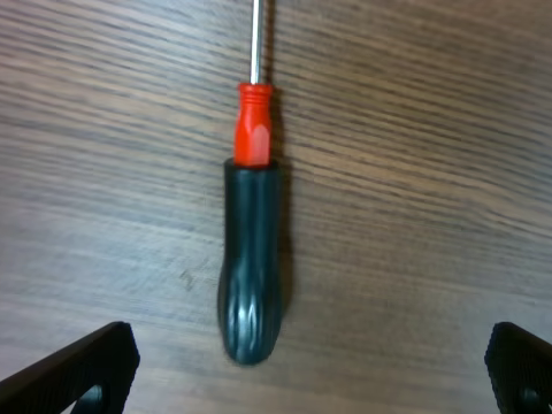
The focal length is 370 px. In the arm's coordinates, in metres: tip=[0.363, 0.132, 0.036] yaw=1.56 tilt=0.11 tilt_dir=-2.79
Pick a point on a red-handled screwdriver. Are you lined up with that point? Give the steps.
Red-handled screwdriver: pixel (248, 299)
Spot straight below the gripper: (318, 254)
Offset right in the picture ≈ -0.022 m
Offset up in the picture ≈ -0.007 m
Picture right, in the arm's axes = (cos(yaw), sin(yaw)) = (cos(1.56), sin(1.56)) = (0.011, 1.000)
Picture up, in the arm's axes = (-sin(yaw), cos(yaw)) = (-1.000, 0.011)
Move = offset right × picture right + offset up × picture up = -0.022 × (0.011, 1.000) + (-0.007) × (-1.000, 0.011) = (0.007, -0.022) m
Target = tip + move = (0.363, 0.132) + (0.007, -0.022) = (0.370, 0.110) m
Length of the move = √(0.007² + (-0.022)²) = 0.023 m
Lined up (within 0.02 m)? 0.023 ≥ 0.02, so no
